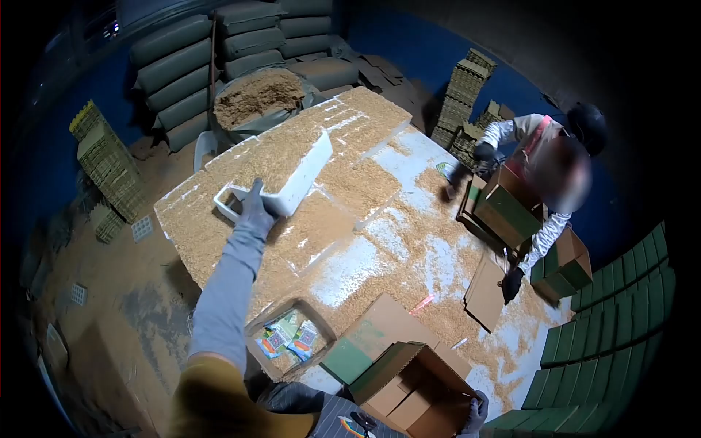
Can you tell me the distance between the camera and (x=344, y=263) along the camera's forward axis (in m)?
0.694

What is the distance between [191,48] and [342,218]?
1.864 meters

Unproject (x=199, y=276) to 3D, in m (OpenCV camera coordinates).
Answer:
(-0.390, 0.168, 0.516)

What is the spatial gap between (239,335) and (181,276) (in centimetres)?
126.5

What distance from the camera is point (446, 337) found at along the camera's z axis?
59.3 centimetres

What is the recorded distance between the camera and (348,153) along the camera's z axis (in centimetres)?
84.0

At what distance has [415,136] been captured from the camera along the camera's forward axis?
107.6 centimetres

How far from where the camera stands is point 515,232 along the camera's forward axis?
0.689 m

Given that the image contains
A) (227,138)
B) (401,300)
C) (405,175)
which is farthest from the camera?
(227,138)

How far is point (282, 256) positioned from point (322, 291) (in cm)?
15.9

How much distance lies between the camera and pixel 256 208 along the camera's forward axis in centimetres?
42.4

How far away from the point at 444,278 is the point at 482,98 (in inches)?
79.69

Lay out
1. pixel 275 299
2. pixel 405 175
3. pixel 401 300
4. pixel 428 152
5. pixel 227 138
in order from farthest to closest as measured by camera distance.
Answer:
pixel 227 138
pixel 428 152
pixel 405 175
pixel 401 300
pixel 275 299

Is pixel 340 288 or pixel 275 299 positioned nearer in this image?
pixel 275 299

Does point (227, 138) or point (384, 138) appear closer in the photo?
point (384, 138)

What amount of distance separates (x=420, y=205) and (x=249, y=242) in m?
0.686

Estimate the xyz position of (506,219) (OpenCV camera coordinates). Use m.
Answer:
(0.640, 0.014, 0.694)

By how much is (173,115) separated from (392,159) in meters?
1.939

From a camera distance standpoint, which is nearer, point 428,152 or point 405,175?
point 405,175

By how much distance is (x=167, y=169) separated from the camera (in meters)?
1.658

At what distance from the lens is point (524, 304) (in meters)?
0.681

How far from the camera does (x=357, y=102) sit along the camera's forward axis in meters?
1.051

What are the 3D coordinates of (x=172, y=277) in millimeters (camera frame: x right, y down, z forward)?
(-1145, 424, 1167)
